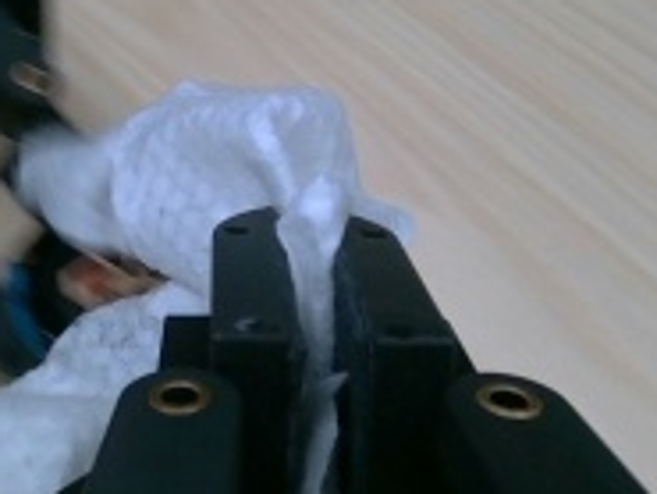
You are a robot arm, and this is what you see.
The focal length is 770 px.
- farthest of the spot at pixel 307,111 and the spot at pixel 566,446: spot at pixel 307,111
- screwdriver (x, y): can't see any screwdriver
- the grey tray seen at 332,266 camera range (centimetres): not in frame
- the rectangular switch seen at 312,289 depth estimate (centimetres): not found
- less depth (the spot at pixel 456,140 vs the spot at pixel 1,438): spot at pixel 1,438
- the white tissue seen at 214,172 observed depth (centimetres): 11
